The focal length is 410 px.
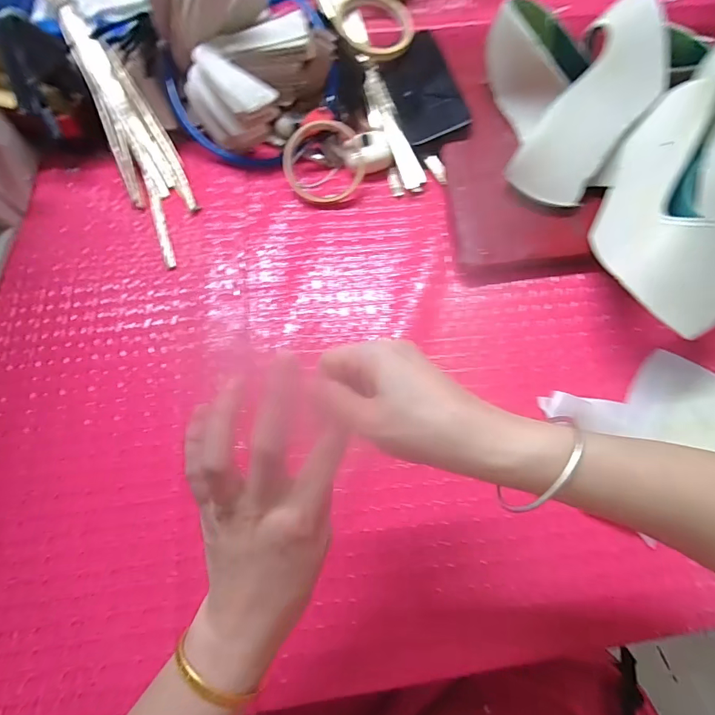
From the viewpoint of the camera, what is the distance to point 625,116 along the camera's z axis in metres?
0.40

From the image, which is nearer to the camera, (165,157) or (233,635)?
(233,635)

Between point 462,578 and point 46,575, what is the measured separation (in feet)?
1.10

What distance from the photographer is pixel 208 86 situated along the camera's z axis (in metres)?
0.46

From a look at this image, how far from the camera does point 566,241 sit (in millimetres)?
404

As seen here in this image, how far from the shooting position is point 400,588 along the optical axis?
322 mm

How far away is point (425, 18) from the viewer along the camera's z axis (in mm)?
513

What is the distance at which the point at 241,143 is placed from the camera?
1.596 ft

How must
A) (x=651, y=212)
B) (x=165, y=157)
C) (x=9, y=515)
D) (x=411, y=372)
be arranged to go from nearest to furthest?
(x=411, y=372) → (x=651, y=212) → (x=9, y=515) → (x=165, y=157)

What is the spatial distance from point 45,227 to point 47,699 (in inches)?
17.65

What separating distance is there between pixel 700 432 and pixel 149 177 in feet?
2.02

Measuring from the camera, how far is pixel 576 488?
0.593ft

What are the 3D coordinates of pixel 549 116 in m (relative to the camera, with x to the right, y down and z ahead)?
(0.194, -0.238, 0.404)

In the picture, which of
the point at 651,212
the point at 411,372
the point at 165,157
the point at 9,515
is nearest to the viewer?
the point at 411,372

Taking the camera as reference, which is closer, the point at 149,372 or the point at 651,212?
the point at 651,212

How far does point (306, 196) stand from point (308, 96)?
4.74 inches

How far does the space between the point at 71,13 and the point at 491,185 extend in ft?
1.58

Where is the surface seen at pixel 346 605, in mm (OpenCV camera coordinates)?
(-6, 197, 319)

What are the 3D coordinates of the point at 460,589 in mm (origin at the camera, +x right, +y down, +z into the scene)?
(84, 185, 313)

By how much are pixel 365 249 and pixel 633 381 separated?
0.29m

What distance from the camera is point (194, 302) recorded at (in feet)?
1.43

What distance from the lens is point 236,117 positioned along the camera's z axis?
1.495ft

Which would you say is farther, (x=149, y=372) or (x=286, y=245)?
(x=286, y=245)
